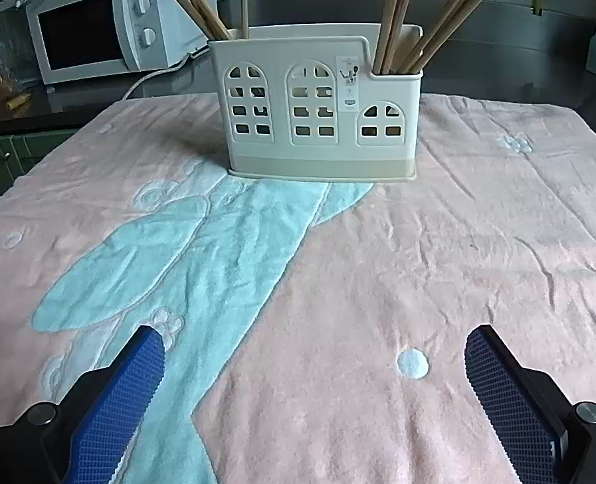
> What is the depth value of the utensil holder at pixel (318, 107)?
approx. 35.3cm
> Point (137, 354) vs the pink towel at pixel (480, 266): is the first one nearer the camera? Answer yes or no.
yes
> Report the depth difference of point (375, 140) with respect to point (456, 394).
approx. 15.2cm
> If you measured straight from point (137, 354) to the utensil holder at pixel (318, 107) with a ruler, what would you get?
approx. 30.3cm
